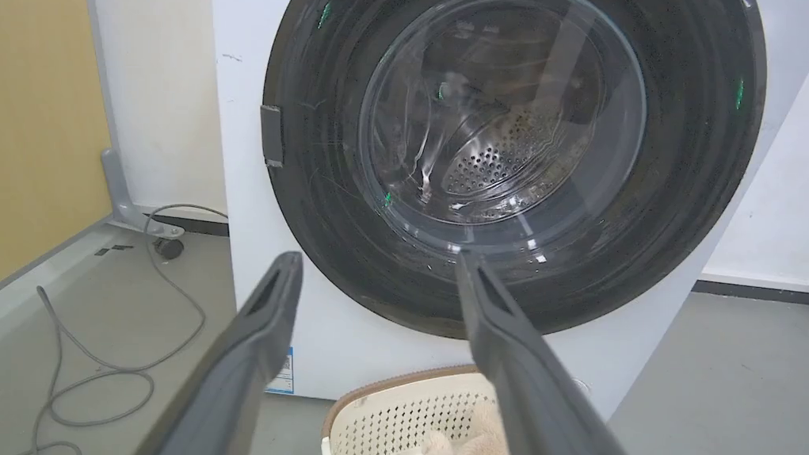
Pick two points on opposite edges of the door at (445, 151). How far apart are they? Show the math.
Physical span ≈ 48.3 cm
Endpoints: (265, 151), (752, 151)
Apparent span = 752 - 265 = 487 px
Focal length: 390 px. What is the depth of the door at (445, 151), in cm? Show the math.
Distance = focal length × physical span / apparent span = 390 × 48.3 / 487 = 38.7 cm
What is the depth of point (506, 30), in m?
0.39
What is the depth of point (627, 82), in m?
0.40
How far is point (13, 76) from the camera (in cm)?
68.8
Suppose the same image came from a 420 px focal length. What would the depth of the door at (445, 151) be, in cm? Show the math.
Distance = focal length × physical span / apparent span = 420 × 48.3 / 487 = 41.7 cm
